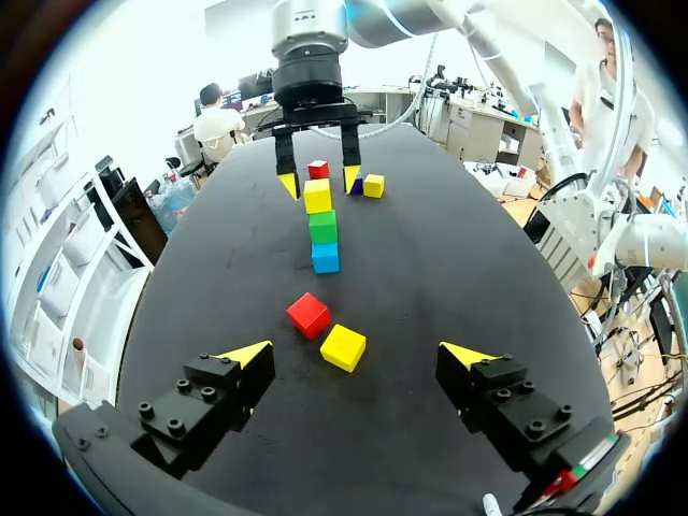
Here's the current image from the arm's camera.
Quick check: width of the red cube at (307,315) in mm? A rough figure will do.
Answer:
about 42 mm
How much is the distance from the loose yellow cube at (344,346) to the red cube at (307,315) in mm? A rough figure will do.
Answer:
about 49 mm
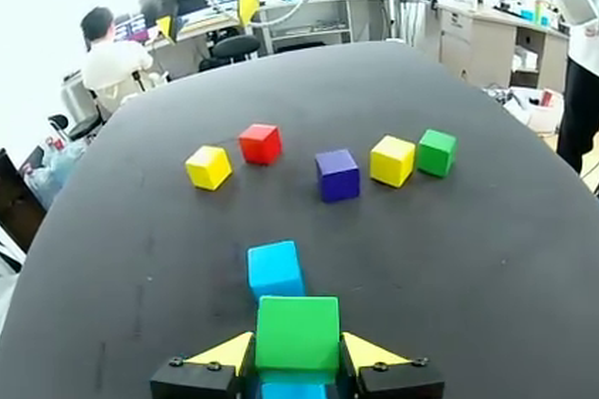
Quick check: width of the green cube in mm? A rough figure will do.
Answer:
about 31 mm
